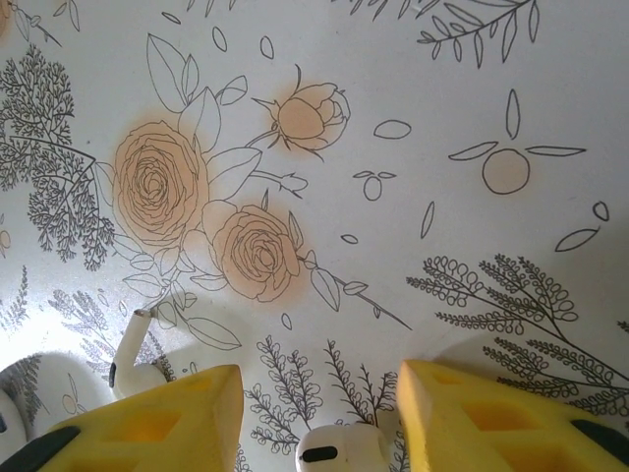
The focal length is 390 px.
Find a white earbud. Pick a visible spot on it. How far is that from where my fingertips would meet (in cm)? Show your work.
Where the fingertips would meet: at (322, 382), depth ≈ 9.3 cm
White earbud: at (342, 450), depth ≈ 9.3 cm
Forward = object depth - fingertip depth = 9.3 - 9.3 = 0.0 cm
Right of the fingertips ≈ 0.5 cm
Down from the fingertips ≈ 1.7 cm
Straight-line distance = √(forward² + right² + down²) = √(0.0² + 0.5² + 1.7²) = 1.8 cm
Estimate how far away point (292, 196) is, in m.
0.100
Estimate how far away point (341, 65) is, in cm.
9.0
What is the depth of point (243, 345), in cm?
11.3
